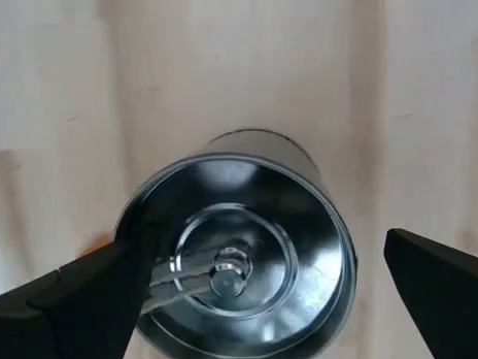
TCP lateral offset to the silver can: left: 0.5 inches
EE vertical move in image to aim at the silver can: up
